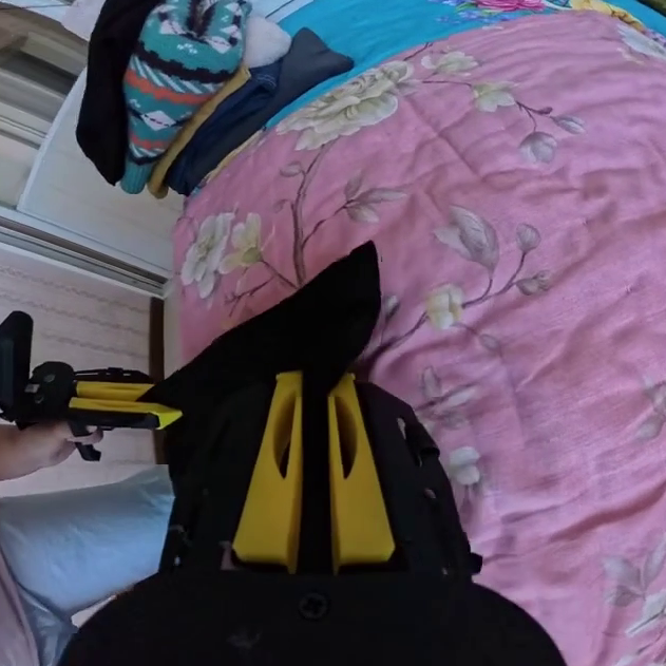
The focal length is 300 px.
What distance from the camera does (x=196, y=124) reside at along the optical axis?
404 mm

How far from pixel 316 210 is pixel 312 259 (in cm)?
5.8

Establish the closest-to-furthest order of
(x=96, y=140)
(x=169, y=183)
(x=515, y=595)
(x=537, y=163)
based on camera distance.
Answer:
(x=515, y=595) → (x=537, y=163) → (x=96, y=140) → (x=169, y=183)

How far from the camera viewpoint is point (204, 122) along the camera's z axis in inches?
16.14

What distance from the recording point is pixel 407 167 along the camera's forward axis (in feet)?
0.832

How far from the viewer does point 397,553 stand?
0.054 metres

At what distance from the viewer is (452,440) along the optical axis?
0.569 ft

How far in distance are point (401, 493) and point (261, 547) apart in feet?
0.120

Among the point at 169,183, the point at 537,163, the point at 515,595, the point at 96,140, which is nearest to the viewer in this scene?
the point at 515,595

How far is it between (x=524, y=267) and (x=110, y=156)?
0.619 meters

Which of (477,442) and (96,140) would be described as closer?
(477,442)

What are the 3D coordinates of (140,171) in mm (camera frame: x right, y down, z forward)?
(-344, -312, 445)

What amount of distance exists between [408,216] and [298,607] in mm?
254

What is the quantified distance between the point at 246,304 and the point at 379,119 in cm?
25.7

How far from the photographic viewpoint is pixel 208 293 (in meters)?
0.351

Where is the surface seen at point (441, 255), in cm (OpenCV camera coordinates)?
(8.0, -5.8, 21.2)

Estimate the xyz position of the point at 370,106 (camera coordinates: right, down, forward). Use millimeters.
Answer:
(50, -279, 312)

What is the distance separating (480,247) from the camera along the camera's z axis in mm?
200

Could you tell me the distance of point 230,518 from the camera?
0.192ft

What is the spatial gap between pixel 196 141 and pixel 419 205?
0.451 m

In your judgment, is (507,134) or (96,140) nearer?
(507,134)

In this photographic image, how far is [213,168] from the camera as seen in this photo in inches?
18.80

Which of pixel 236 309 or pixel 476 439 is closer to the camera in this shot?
pixel 476 439
